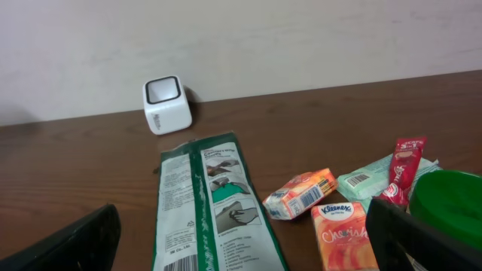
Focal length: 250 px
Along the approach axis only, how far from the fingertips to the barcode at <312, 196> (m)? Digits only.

0.139

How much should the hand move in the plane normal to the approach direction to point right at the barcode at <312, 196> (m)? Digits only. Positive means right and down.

0.078, 0.097

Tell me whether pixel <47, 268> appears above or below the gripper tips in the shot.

below

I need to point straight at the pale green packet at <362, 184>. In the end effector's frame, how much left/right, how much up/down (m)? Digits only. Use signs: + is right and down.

0.146, 0.103

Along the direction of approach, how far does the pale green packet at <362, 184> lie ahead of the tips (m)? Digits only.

0.167

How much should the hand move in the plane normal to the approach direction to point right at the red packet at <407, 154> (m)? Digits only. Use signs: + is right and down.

0.205, 0.074

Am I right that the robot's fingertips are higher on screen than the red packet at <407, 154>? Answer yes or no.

no

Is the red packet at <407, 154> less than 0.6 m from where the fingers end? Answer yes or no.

yes

